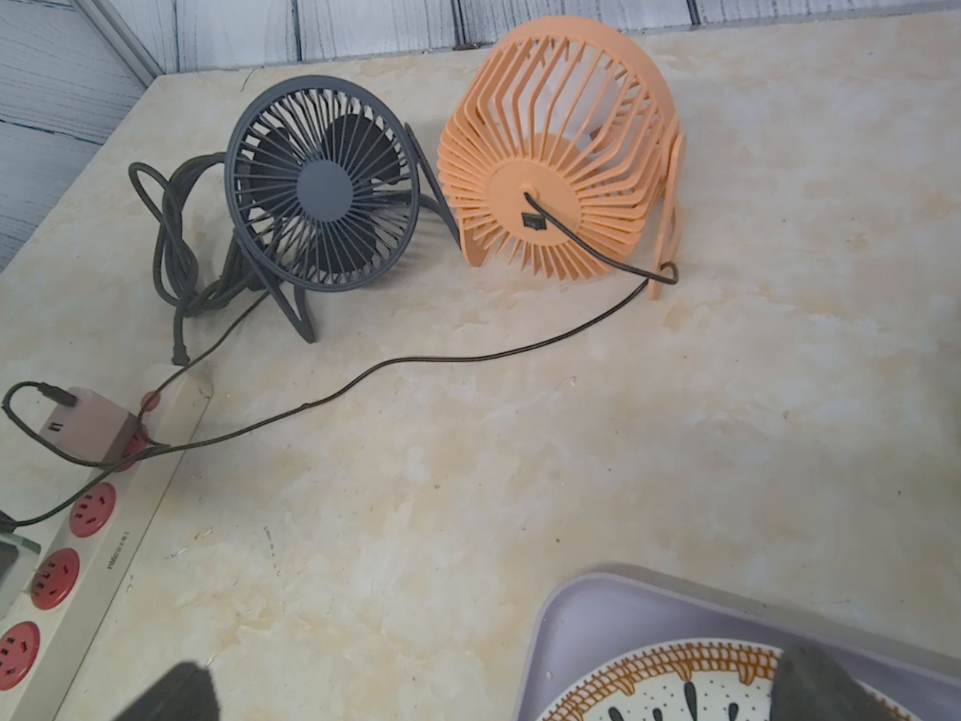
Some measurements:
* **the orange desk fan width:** 5.7 in.
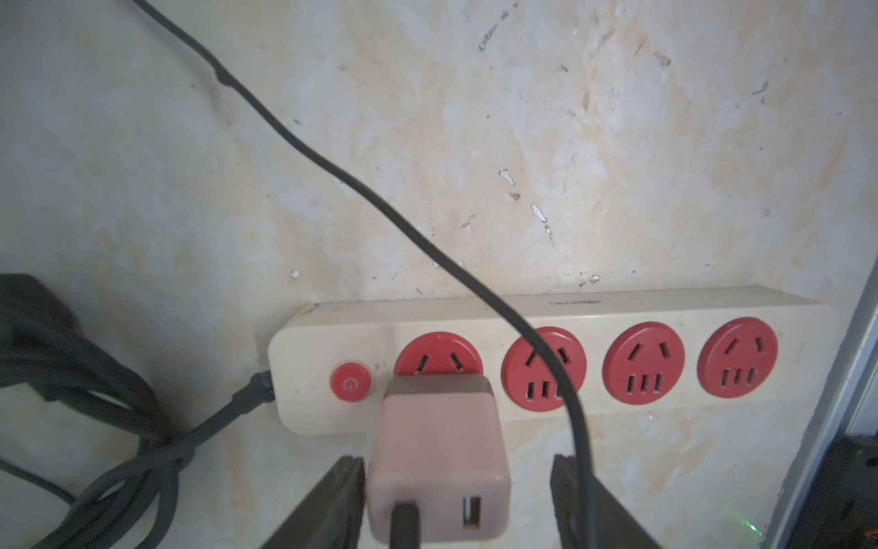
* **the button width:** 0.6 in.
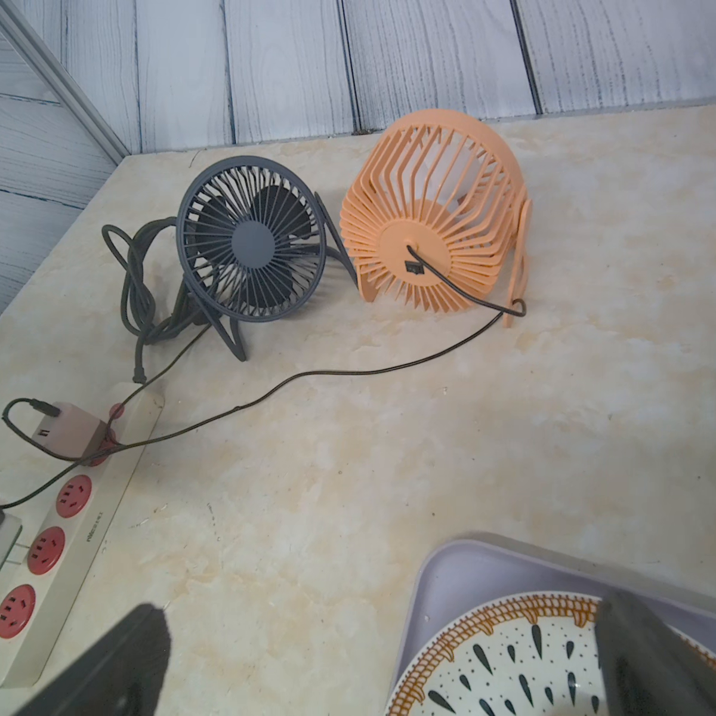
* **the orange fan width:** 5.6 in.
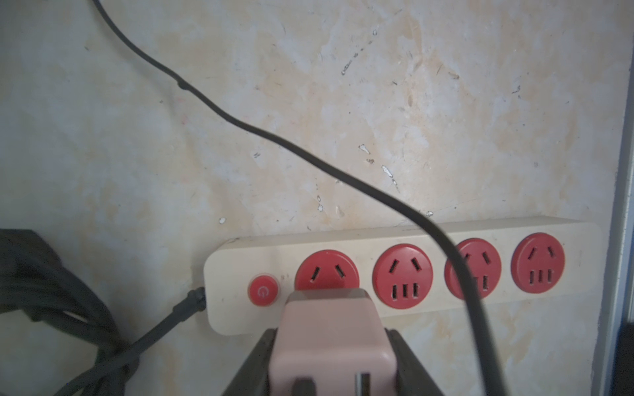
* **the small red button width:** 0.6 in.
